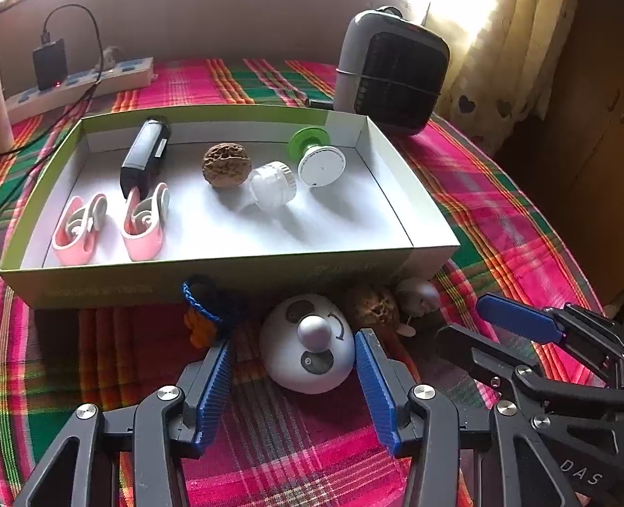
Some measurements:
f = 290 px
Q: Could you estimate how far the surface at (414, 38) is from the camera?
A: 210 mm
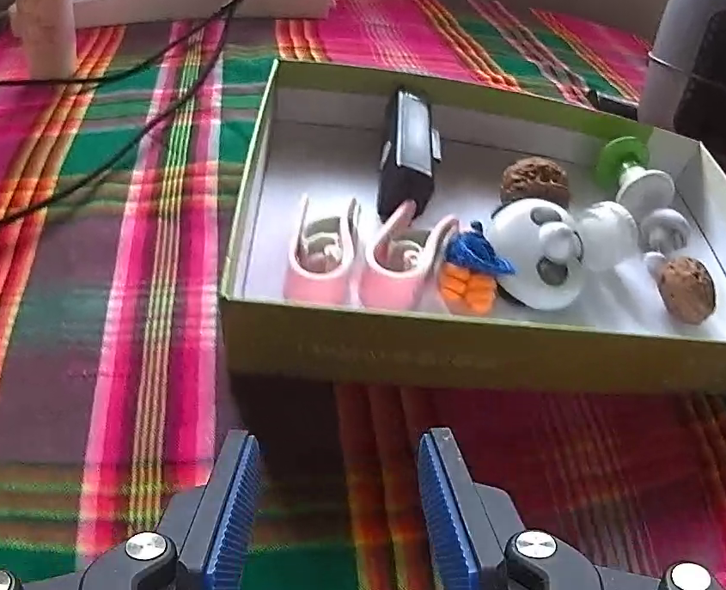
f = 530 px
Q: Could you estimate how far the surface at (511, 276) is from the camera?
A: 186 mm
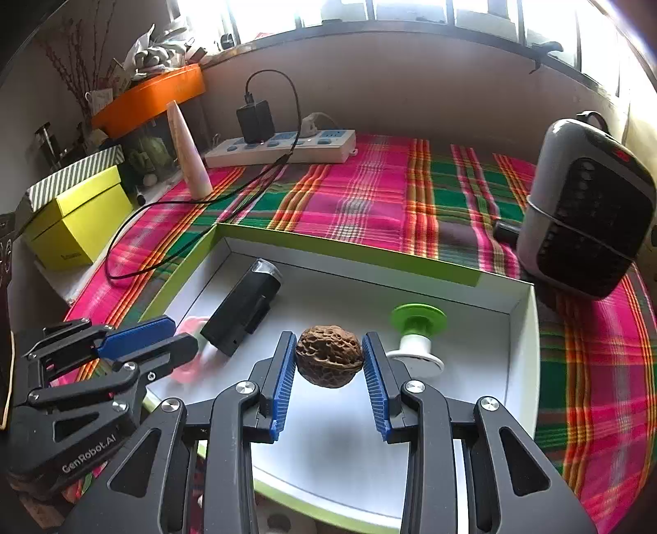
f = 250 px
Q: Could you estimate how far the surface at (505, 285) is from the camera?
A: 127 mm
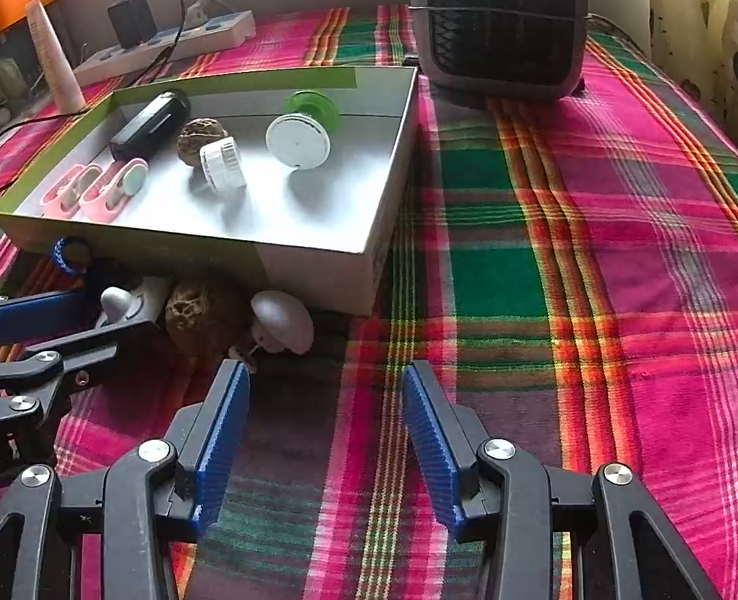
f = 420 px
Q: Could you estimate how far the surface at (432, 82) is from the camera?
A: 262 mm
